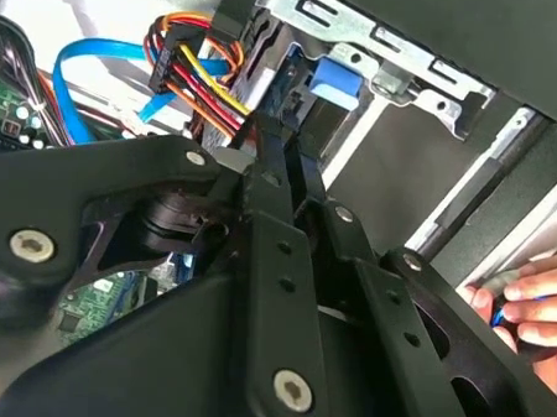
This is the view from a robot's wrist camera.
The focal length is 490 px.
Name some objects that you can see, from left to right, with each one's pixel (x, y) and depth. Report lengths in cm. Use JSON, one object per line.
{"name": "green circuit board", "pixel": [84, 311], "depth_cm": 40.9}
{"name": "multicolored power cable", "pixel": [211, 99], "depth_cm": 17.0}
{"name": "blue plastic latch", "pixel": [332, 82], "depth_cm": 16.4}

